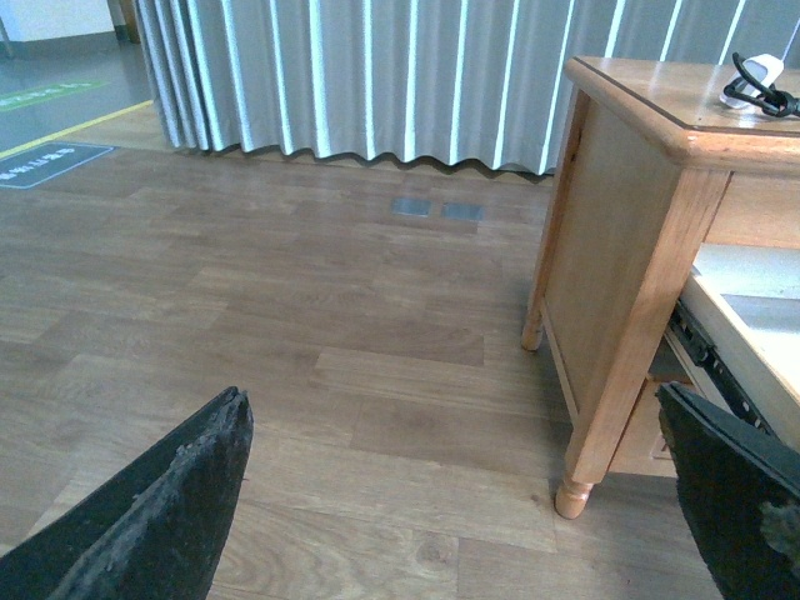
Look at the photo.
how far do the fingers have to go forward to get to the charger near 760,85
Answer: 14 inches
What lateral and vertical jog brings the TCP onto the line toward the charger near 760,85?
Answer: 11 inches to the right, then 1 inch up
